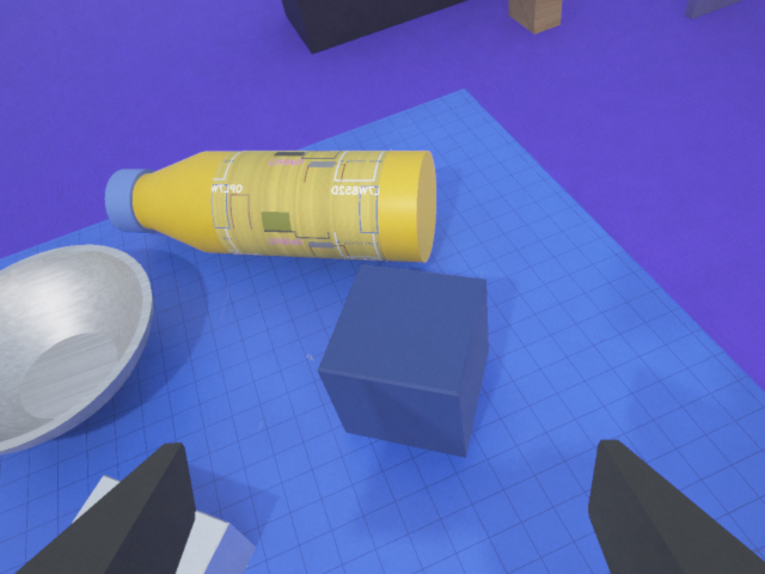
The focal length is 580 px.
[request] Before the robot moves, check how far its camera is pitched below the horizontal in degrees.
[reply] 49 deg.
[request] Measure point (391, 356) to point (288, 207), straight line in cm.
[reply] 8.9 centimetres.
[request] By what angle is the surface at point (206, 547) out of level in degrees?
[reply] 1 deg.
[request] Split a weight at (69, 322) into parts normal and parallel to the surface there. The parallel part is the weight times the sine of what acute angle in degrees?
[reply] 39 deg.
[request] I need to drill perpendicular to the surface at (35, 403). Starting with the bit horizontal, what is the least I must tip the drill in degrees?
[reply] 90 deg.
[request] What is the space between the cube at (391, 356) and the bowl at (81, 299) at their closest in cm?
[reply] 7.5 centimetres.
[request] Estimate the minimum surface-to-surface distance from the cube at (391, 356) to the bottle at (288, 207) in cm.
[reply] 2.7 centimetres.
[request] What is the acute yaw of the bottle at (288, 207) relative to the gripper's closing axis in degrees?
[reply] 12 deg.
